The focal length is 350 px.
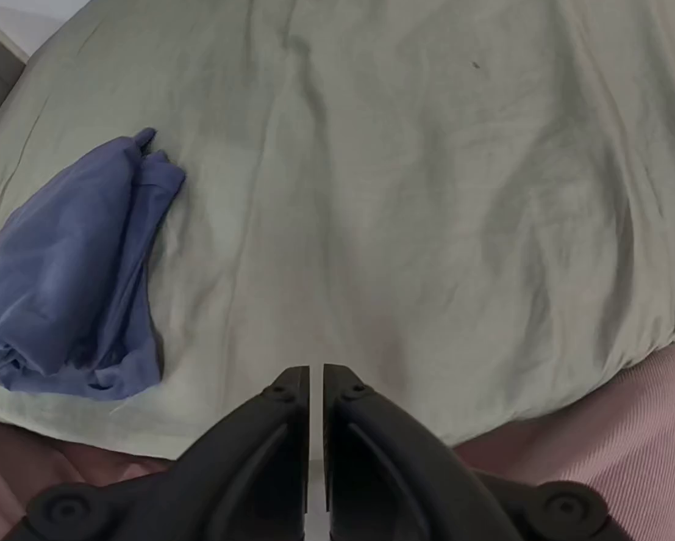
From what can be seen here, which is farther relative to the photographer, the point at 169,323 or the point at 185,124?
the point at 185,124

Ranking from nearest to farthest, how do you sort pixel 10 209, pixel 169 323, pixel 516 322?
pixel 516 322
pixel 169 323
pixel 10 209

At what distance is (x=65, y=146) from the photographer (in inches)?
11.95

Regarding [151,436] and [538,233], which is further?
[151,436]

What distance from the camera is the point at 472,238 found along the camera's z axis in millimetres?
151

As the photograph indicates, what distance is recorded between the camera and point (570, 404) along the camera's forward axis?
130 mm

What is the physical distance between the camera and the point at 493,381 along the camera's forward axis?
0.132 m

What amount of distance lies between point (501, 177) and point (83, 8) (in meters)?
1.281

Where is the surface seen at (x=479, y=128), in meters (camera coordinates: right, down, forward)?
(0.077, -0.073, 0.165)

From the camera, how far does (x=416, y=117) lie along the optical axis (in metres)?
0.179

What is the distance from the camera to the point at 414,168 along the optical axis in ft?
0.556

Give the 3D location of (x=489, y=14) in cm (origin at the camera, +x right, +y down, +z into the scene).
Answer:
(11.4, -17.9, 18.8)

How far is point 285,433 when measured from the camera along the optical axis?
0.249ft

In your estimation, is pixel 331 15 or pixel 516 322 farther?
pixel 331 15

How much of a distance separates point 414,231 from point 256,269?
8.3 cm

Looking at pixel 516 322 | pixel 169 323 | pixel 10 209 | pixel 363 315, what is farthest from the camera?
pixel 10 209

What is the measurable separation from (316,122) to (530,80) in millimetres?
134

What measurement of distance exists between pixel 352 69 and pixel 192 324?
189 mm

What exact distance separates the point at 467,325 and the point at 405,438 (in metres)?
0.083

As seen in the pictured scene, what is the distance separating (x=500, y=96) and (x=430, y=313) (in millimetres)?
129

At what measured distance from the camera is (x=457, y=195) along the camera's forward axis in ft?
0.521

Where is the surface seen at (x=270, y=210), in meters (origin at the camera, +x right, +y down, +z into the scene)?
(-0.037, -0.033, 0.186)

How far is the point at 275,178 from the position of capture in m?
0.192
